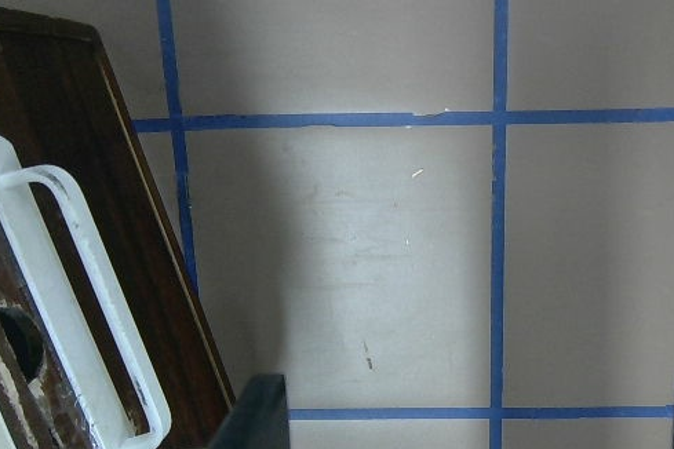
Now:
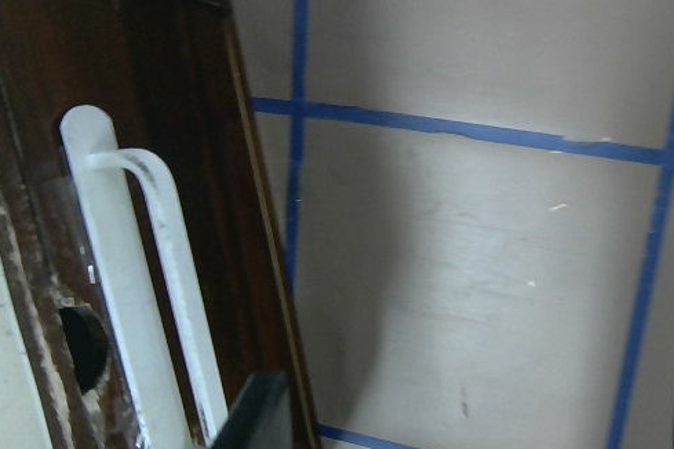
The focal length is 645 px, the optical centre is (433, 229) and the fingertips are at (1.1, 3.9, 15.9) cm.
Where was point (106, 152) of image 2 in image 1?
[15, 171]
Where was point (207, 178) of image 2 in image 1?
[104, 193]
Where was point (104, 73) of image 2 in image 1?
out of view
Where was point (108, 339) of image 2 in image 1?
[41, 334]
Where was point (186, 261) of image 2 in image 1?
[102, 254]
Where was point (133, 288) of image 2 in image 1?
[55, 289]
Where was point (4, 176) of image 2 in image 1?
out of view
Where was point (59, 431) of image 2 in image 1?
[13, 413]
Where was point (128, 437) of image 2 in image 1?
[73, 417]
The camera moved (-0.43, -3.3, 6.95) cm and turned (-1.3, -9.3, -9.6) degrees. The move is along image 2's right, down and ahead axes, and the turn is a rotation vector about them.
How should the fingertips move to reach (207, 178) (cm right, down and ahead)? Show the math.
Match in image 1: (104, 193)
Lens distortion: small
With the camera's turn undone = (104, 193) rotated by (1.3, 9.3, 9.6) degrees = (237, 138)
Disparity in y = 138 − 178 = -40 px
Pixels from centre = 138 − 229 = -91 px
Depth = (focal length × move down − pixels from centre × move ahead) / disparity = (645 × (-3.3) − (-91) × 6.95) / (-40) = (-2128.5 − (-632.45)) / (-40) = -1496.05 / (-40) = 37.4 cm
Right of the camera = (x − centre x) × depth / focal length = (207 − 433) × 37.4 / 645 = -13.1 cm
Down from the camera = (y − centre y) × depth / focal length = (178 − 229) × 37.4 / 645 = -3.0 cm
From the fingertips = (right, down, depth) − fingertips = (-13.1, -3.0, 37.4) − (1.1, 3.9, 15.9) = (-14.2, -6.9, 21.5) cm
Between the fingers? no
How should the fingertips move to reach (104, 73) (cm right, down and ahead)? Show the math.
Match in image 1: out of view, so can't triangulate
Depth by eye ≈ 30.3 cm
Right of the camera = (x − centre x) × depth / focal length = (104 − 433) × 30.3 / 645 = -15.5 cm
Down from the camera = (y − centre y) × depth / focal length = (73 − 229) × 30.3 / 645 = -7.3 cm
From the fingertips = (right, down, depth) − fingertips = (-15.5, -7.3, 30.3) − (1.1, 3.9, 15.9) = (-16.6, -11.2, 14.4) cm
Between the fingers? no
